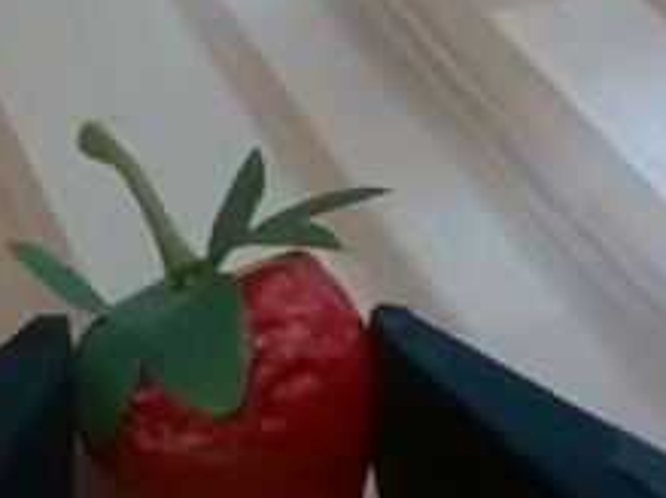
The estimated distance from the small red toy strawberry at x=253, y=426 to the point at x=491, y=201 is seven centimetres.
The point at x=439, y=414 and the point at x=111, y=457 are three centimetres apart.
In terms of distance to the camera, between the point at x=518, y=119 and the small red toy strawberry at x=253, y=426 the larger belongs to the point at x=518, y=119.
